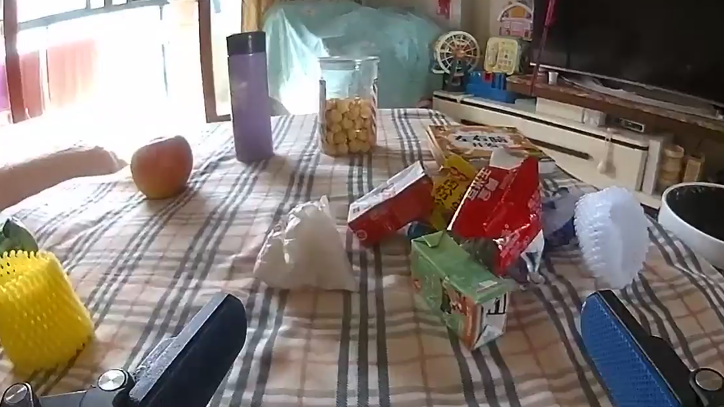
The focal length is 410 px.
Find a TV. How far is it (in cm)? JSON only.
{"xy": [674, 10], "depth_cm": 128.3}
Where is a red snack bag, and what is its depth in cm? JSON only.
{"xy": [498, 210], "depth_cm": 26.4}
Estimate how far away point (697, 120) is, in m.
1.254
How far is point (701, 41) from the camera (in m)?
1.233
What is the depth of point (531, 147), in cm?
60.3
